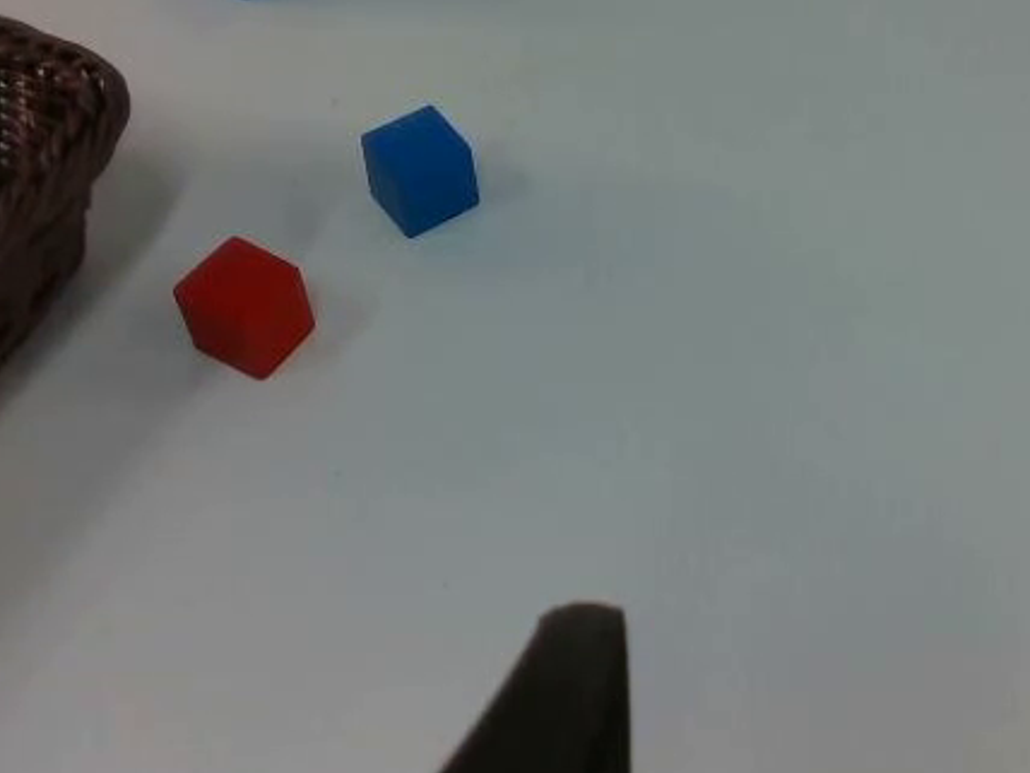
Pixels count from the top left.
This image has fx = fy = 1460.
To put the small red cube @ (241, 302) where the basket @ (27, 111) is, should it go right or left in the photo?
Left
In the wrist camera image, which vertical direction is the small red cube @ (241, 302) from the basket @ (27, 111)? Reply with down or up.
Down
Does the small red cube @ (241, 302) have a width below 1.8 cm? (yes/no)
No
